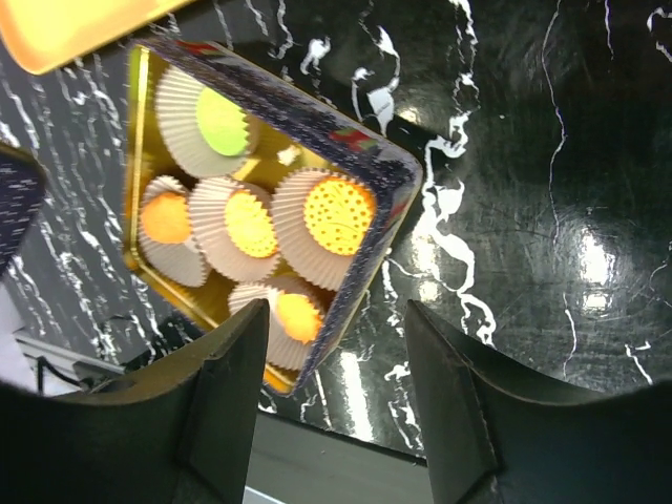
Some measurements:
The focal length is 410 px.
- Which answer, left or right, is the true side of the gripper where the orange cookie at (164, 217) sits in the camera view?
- left
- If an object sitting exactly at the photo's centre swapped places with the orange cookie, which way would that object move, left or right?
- left
